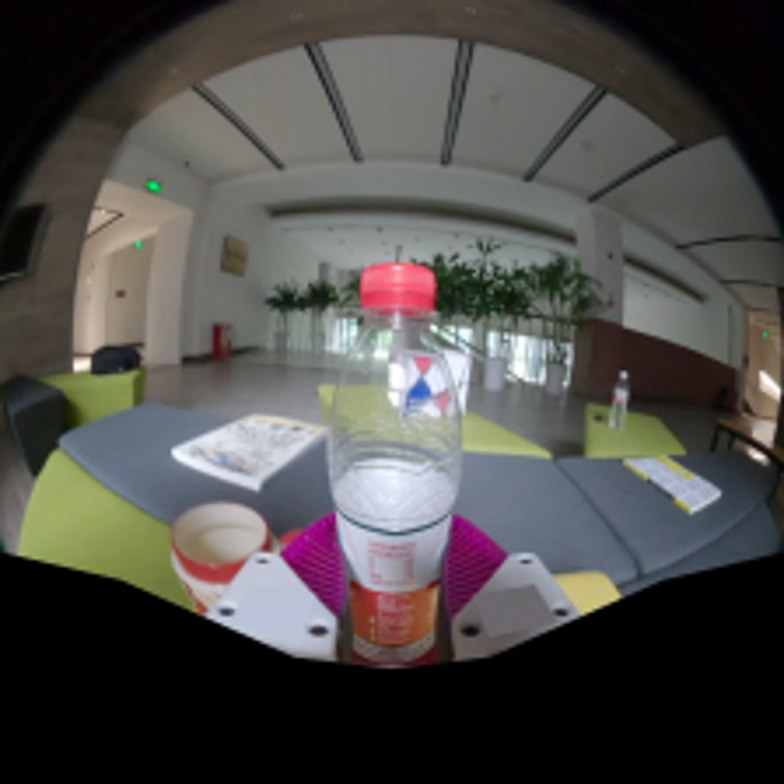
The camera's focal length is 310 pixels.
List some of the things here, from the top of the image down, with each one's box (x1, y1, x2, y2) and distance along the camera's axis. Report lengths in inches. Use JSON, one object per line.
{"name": "green potted plant", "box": [304, 280, 340, 354], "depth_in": 230.5}
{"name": "green potted plant", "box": [266, 284, 301, 354], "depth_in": 237.3}
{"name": "red fire extinguisher box", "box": [214, 322, 231, 360], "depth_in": 183.2}
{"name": "green ottoman", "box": [318, 385, 553, 458], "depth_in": 33.3}
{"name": "green ottoman", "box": [584, 402, 686, 458], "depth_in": 36.0}
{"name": "white magazine", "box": [172, 413, 326, 490], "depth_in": 23.5}
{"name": "red and white cup", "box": [172, 504, 280, 616], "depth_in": 6.8}

